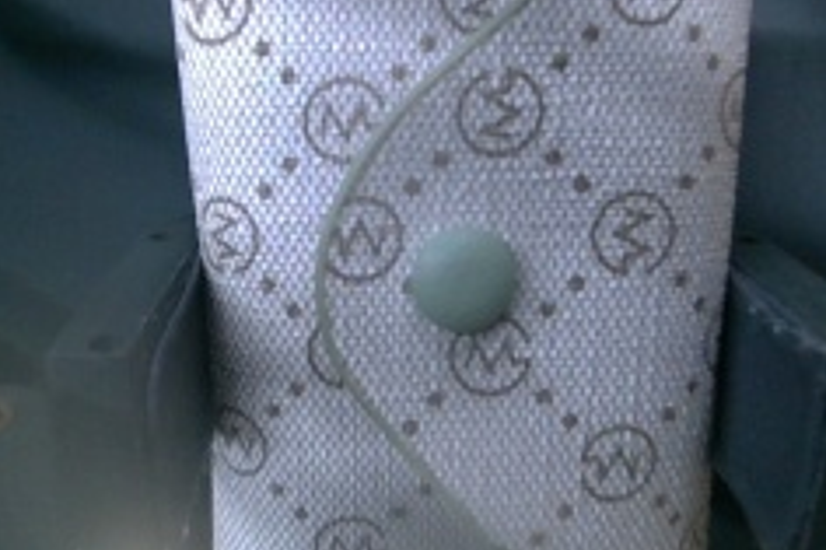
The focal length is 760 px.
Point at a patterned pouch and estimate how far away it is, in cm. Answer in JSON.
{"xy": [477, 236], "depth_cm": 7.4}
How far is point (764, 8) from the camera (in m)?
0.121
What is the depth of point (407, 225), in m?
0.075
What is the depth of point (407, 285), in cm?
7.6
